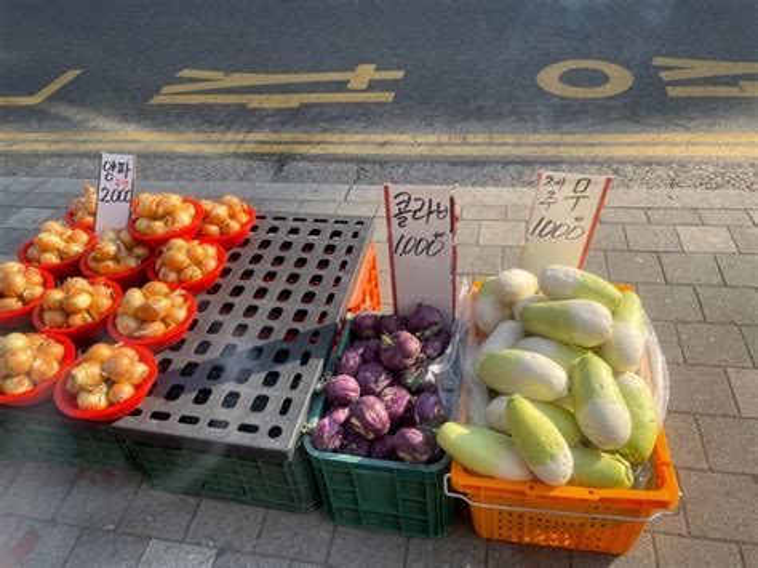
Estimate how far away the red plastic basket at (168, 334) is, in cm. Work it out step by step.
Opposite edges: (108, 335), (197, 304)
Actual span ≈ 41.3 cm
Apparent span = √((197 − 108)² + (335 − 304)²) = 94 px
Focal length ≈ 560 px
Distance from the camera = focal length × actual span / apparent span = 560 × 41.3 / 94 = 246.0 cm
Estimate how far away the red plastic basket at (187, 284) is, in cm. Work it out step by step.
Opposite edges: (148, 267), (225, 266)
Actual span ≈ 37.6 cm
Apparent span = √((225 − 148)² + (267 − 266)²) = 77 px
Distance from the camera = focal length × actual span / apparent span = 560 × 37.6 / 77 = 273.5 cm
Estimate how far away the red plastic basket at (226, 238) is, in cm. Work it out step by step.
Opposite edges: (201, 238), (250, 205)
Actual span ≈ 31.7 cm
Apparent span = √((250 − 201)² + (238 − 205)²) = 59 px
Distance from the camera = focal length × actual span / apparent span = 560 × 31.7 / 59 = 300.9 cm
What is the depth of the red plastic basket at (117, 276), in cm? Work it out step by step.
Opposite edges: (80, 268), (148, 270)
Actual span ≈ 34.5 cm
Apparent span = √((148 − 80)² + (270 − 268)²) = 68 px
Distance from the camera = focal length × actual span / apparent span = 560 × 34.5 / 68 = 284.1 cm
